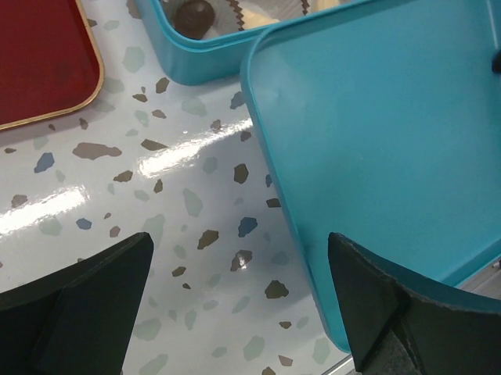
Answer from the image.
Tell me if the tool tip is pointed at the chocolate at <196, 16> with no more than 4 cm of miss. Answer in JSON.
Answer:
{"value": false}
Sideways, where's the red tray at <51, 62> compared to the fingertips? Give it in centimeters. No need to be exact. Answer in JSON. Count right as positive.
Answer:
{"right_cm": -13}
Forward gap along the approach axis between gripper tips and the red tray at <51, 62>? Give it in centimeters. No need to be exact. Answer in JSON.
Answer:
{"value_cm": 13}
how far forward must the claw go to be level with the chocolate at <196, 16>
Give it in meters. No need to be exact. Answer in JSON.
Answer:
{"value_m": 0.17}
